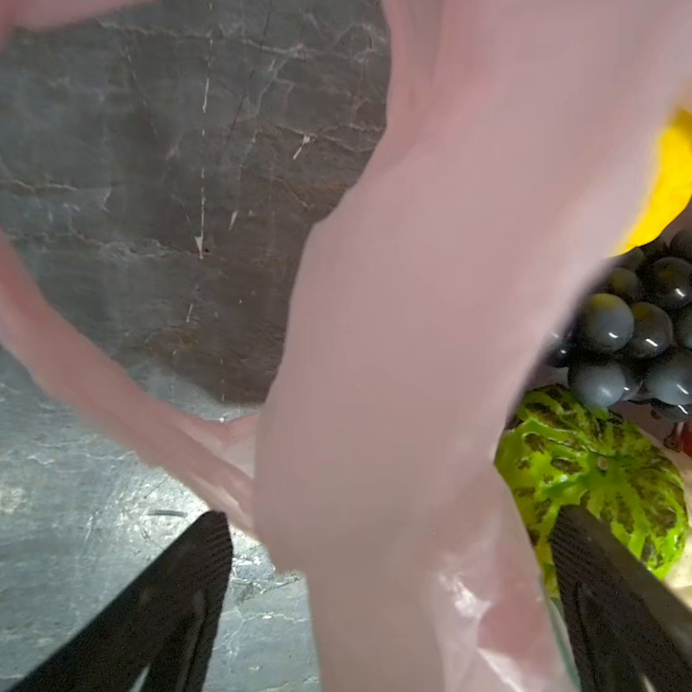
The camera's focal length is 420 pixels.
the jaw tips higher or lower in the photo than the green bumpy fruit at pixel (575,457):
Lower.
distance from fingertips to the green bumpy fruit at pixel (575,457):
2.9 in.
